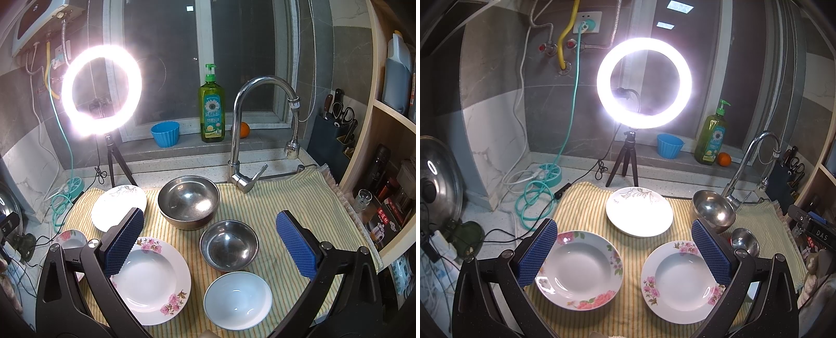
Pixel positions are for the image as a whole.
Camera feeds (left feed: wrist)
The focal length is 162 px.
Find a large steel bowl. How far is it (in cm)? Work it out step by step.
Position in the image: (188, 201)
Edges: (158, 203), (219, 203)
Size in pixels = 219 - 158 = 61 px
Real size ≈ 13.8 cm
Depth = focal length × real size / size in pixels = 162 × 13.8 / 61 = 36.6 cm
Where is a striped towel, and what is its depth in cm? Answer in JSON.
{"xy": [299, 197], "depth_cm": 40.7}
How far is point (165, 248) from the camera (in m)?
0.296
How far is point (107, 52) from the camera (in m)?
0.274
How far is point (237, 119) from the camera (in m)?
0.381
